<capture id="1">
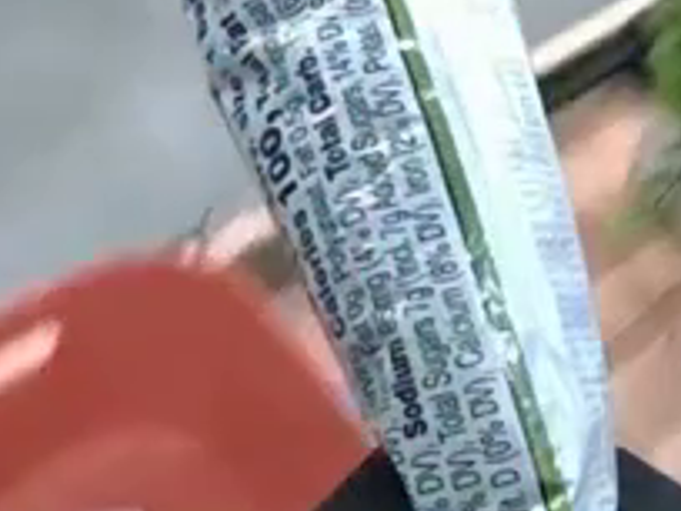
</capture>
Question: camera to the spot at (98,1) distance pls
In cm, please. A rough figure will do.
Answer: 180 cm

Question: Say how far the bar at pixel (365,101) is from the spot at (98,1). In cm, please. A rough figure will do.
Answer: 180 cm

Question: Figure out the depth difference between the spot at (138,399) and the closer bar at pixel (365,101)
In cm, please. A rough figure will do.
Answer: 39 cm

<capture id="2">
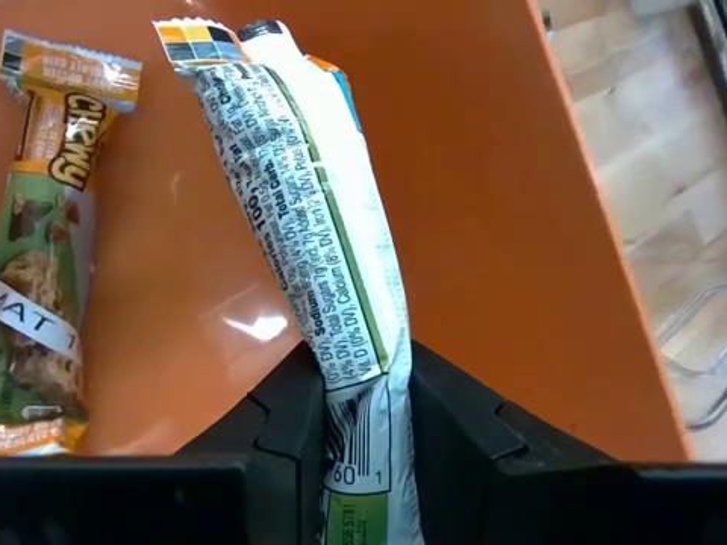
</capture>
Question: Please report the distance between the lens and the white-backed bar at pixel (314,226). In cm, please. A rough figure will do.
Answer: 9 cm

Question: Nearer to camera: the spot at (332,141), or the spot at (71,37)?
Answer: the spot at (332,141)

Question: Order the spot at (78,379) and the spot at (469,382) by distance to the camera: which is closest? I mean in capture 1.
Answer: the spot at (469,382)

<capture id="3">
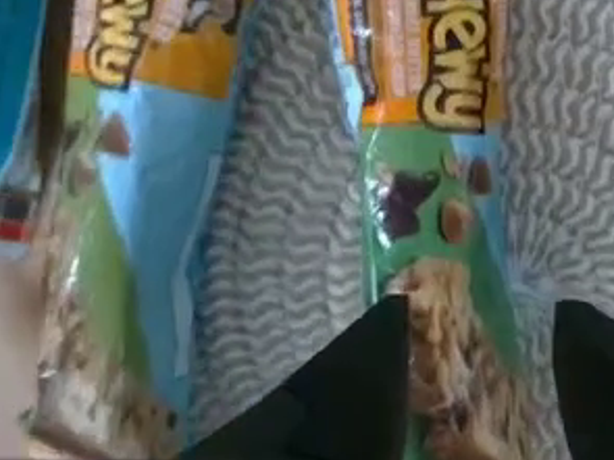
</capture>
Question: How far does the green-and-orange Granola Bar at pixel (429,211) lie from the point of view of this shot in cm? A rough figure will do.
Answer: 12 cm

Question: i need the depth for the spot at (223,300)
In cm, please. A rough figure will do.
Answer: 14 cm

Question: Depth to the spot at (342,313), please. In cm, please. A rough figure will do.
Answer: 14 cm

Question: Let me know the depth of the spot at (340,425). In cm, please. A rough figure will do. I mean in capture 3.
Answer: 7 cm

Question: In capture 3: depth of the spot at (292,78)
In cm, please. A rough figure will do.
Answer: 14 cm

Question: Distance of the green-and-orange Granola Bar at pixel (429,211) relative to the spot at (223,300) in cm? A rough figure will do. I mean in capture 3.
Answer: 5 cm

